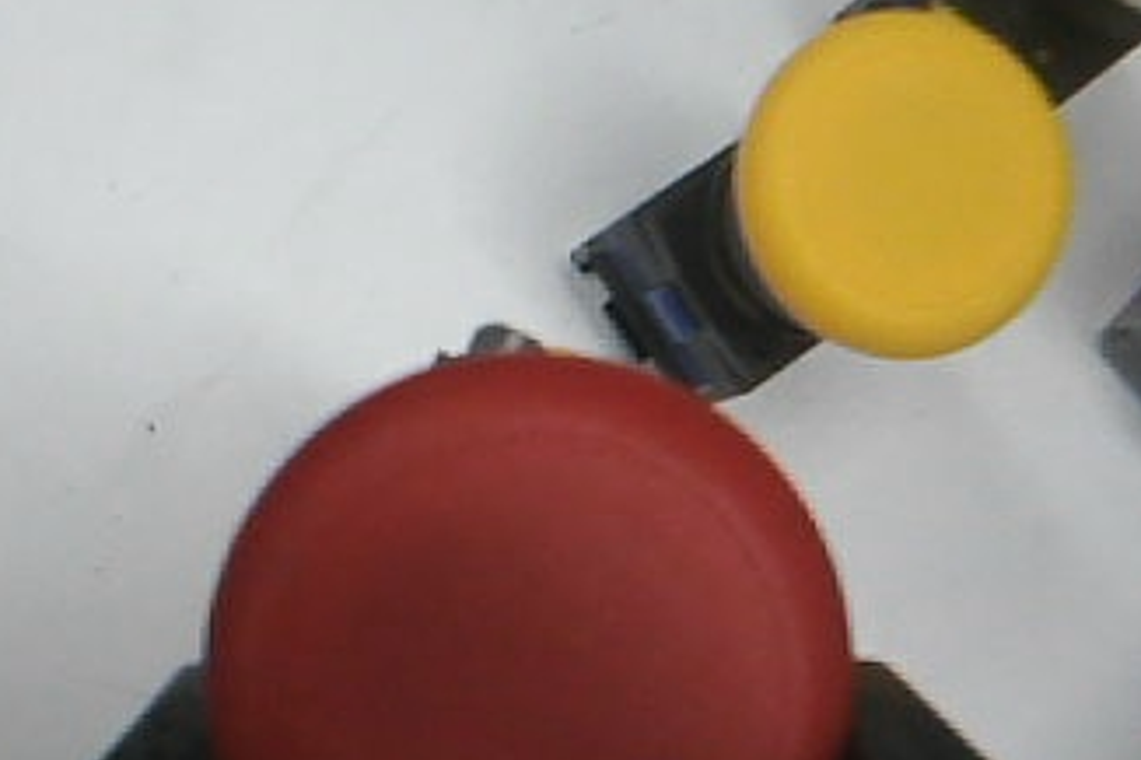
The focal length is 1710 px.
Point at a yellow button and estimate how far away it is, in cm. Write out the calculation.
Location: (908, 162)
Edge pixels: (904, 12), (904, 355)
Size in the image = 355 − 12 = 343 px
True size ≈ 3.8 cm
Depth = focal length × true size ÷ size in the image = 1710 × 3.8 ÷ 343 = 18.9 cm
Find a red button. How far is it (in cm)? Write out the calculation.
Location: (533, 684)
Edge pixels: (216, 723), (848, 644)
Size in the image = √((848 − 216)² + (723 − 644)²) = 637 px
True size ≈ 3.8 cm
Depth = focal length × true size ÷ size in the image = 1710 × 3.8 ÷ 637 = 10.2 cm
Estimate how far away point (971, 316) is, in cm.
18.8
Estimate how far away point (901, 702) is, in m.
0.11
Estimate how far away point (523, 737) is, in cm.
10.0
